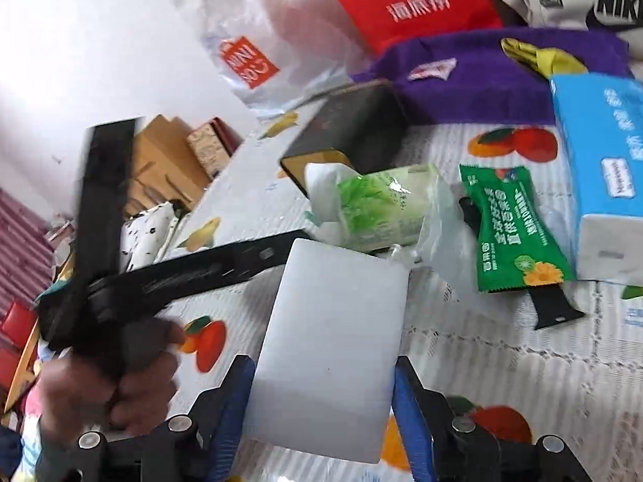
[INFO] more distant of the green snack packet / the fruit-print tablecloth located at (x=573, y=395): the green snack packet
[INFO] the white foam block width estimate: 0.049m
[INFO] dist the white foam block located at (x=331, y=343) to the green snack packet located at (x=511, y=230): 0.136m
